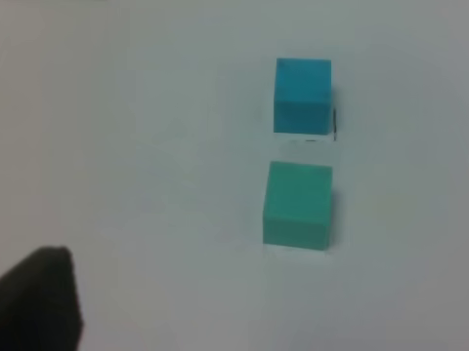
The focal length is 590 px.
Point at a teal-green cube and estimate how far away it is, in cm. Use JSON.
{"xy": [298, 195], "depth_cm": 37.0}
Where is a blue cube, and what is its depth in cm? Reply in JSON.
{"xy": [303, 95], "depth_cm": 41.6}
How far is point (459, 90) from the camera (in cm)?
46.7
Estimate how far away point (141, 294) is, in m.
0.36
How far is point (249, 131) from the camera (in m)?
0.44
